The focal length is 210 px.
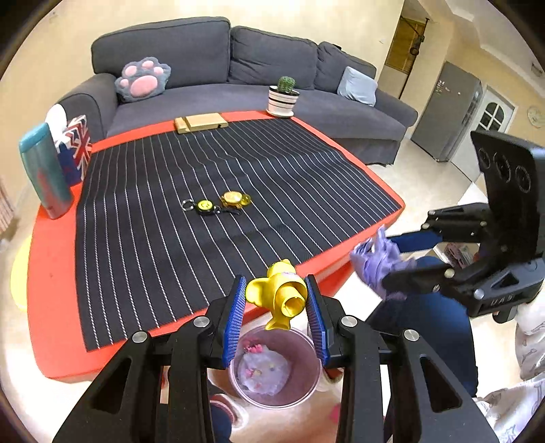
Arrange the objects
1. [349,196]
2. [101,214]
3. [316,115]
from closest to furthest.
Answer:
[101,214] → [349,196] → [316,115]

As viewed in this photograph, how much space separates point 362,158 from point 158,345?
1.61 m

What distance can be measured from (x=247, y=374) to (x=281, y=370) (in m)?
0.10

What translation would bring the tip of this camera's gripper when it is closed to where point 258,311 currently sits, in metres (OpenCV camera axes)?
(-0.017, 0.055, 0.091)

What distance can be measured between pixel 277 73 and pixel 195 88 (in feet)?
1.74

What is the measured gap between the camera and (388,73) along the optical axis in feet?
7.78

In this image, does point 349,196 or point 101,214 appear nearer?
point 101,214

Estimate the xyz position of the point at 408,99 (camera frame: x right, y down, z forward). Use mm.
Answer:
(2177, -2132, 2390)

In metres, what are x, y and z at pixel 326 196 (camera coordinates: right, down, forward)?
(0.092, -0.061, 0.360)

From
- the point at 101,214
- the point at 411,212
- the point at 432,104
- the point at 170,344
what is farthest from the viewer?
the point at 432,104

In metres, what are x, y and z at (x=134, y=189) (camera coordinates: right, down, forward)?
(-0.221, -0.065, 0.272)

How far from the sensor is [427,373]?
4.6 cm

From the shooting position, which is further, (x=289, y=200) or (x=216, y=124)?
(x=216, y=124)

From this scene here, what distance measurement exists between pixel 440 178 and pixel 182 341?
2.97 meters

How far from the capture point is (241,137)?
17.55 inches

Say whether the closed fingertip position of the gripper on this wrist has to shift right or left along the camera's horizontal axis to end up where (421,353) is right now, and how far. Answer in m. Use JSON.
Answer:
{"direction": "right", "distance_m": 0.053}

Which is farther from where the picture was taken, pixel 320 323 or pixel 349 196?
pixel 349 196

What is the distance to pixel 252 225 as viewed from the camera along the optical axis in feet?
0.93

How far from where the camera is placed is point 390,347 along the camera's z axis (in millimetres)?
65

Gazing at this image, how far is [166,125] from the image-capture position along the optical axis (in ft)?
1.46

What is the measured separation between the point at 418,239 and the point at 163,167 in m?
0.39

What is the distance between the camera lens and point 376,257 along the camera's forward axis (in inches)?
5.36

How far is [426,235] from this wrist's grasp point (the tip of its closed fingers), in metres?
0.13

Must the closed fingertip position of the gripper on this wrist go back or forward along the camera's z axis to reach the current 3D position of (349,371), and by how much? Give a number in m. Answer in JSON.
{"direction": "back", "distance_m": 0.077}

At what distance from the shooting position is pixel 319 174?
1.312ft

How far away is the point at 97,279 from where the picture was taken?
0.593 feet

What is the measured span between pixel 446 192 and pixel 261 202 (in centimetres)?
247.8
